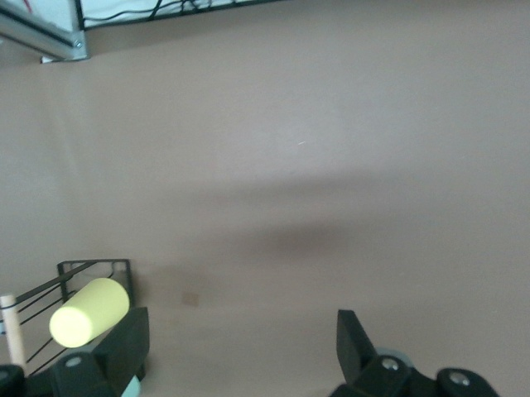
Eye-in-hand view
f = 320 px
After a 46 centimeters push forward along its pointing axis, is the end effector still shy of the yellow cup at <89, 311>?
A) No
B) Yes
A
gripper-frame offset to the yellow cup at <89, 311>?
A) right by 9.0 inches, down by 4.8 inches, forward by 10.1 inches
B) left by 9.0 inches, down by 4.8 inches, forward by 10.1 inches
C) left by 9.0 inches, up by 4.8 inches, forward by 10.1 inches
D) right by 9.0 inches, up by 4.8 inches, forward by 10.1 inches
B
